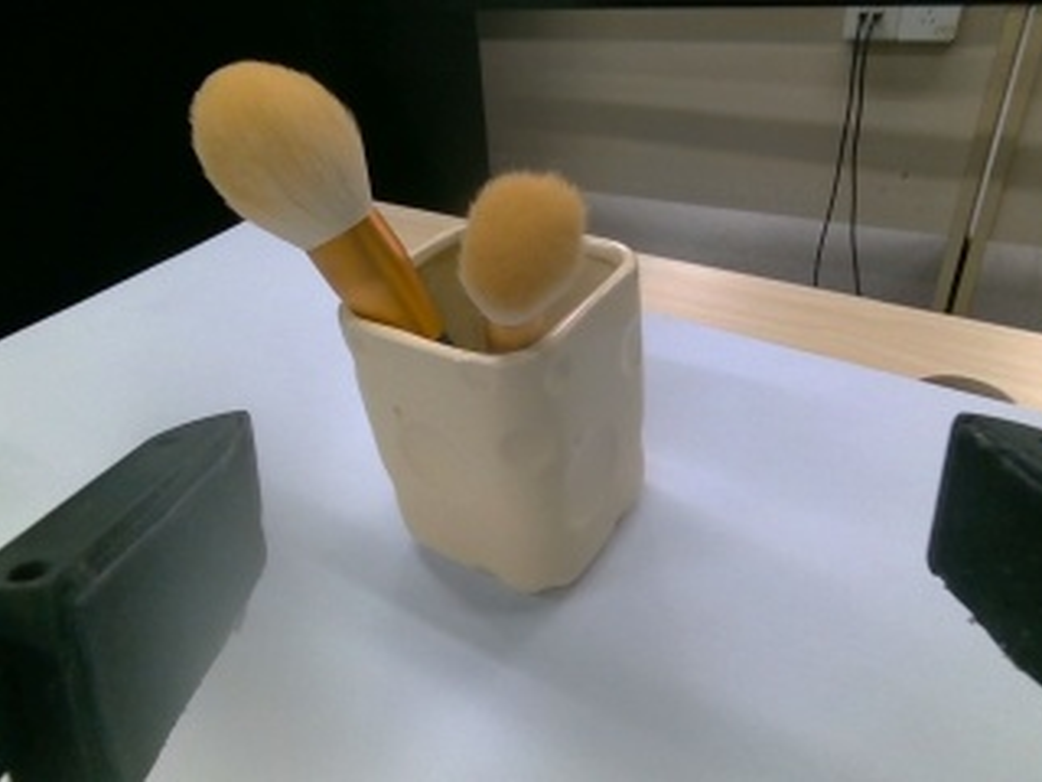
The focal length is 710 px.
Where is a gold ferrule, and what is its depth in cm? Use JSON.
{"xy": [366, 265], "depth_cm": 21.2}
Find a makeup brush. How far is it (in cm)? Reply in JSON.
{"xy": [275, 128], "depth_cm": 18.7}
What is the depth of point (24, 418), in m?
0.396
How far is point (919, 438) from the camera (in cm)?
30.3
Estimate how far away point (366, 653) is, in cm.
25.0
